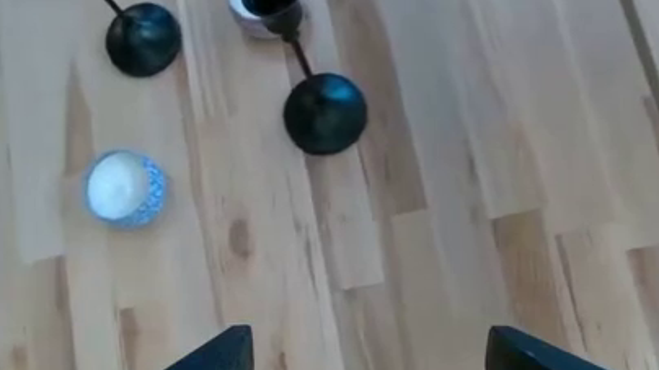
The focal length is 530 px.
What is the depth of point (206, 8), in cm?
47.2
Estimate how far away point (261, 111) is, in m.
0.450
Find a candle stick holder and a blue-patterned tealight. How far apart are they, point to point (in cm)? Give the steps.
Candle stick holder: pixel (144, 35), depth ≈ 45.3 cm
Blue-patterned tealight: pixel (126, 180), depth ≈ 42.5 cm
Gap across the image ≈ 13.0 cm
Depth gap = 45.3 − 42.5 = 2.8 cm
Total distance = √(gap across the image² + depth gap²) = √(13.0² + 2.8²) = 13.3 cm
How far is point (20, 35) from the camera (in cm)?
49.6
